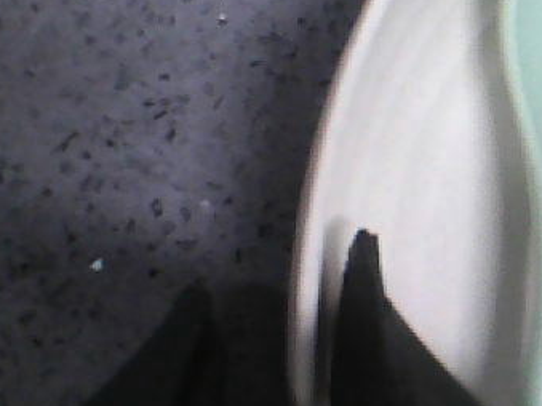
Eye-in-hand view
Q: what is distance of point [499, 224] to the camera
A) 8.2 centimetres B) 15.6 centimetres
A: B) 15.6 centimetres
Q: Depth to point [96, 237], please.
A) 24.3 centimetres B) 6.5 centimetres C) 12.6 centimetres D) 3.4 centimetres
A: C) 12.6 centimetres
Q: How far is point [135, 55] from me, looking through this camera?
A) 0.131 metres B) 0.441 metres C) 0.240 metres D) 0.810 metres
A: A) 0.131 metres
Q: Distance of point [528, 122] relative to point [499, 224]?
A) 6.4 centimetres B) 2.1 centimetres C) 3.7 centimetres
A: B) 2.1 centimetres
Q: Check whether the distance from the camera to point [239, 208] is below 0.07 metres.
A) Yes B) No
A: B) No
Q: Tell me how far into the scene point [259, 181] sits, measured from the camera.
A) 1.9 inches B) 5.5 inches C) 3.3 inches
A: B) 5.5 inches
